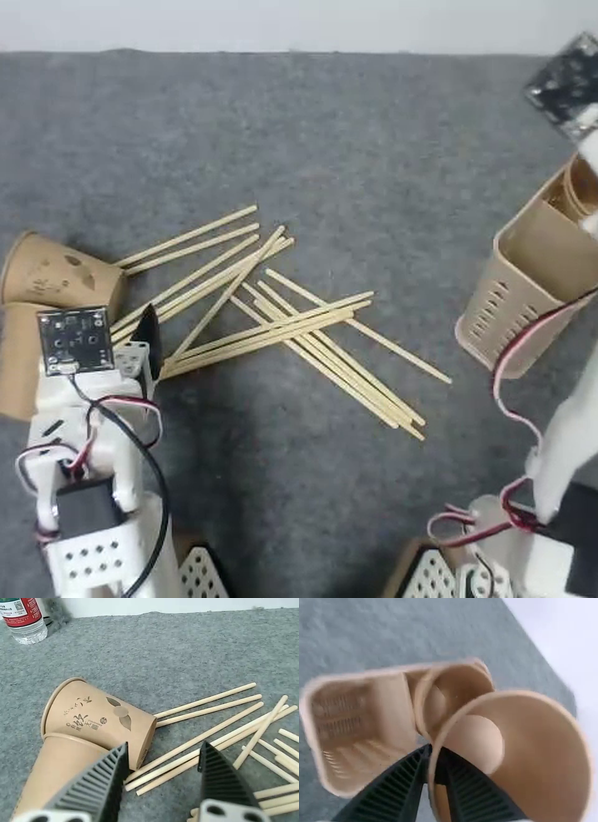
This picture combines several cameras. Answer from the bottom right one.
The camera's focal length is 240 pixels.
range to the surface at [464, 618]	403 mm
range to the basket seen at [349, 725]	301 mm
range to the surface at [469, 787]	99 mm
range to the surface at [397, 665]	339 mm
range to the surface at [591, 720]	548 mm
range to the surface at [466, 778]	105 mm
